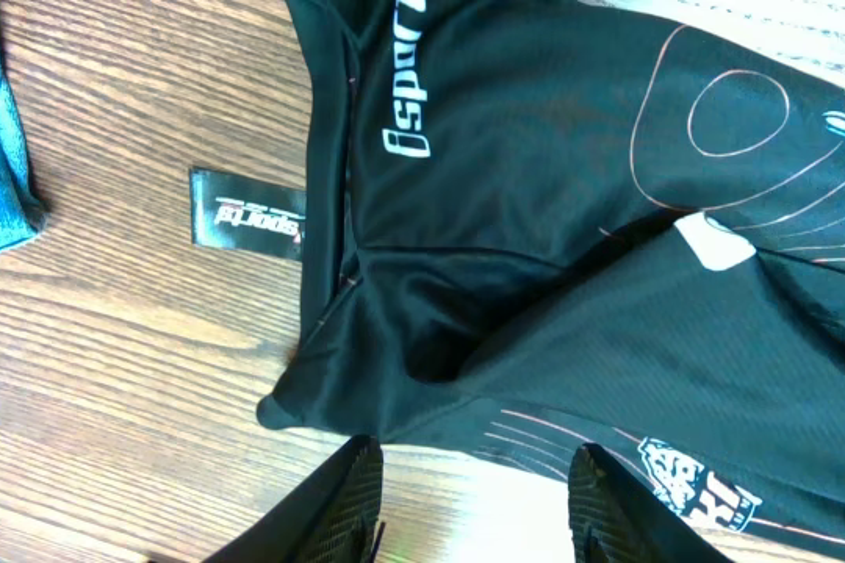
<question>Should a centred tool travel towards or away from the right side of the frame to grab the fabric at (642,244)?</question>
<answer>towards</answer>
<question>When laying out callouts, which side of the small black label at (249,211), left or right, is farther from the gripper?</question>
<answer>left</answer>
